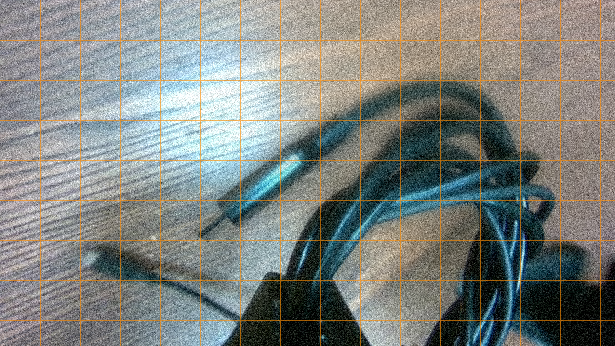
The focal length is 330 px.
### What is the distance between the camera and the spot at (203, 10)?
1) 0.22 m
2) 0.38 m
1)

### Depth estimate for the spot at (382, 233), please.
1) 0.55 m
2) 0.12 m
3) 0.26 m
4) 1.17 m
3)

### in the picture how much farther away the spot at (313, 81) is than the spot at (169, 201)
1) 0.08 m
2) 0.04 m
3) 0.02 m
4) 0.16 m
2)

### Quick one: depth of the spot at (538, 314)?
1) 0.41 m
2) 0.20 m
2)

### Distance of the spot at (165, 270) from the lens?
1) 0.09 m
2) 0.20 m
2)

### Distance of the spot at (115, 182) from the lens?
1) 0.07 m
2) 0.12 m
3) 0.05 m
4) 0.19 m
4)

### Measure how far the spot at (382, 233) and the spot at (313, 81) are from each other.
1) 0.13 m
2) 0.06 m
1)

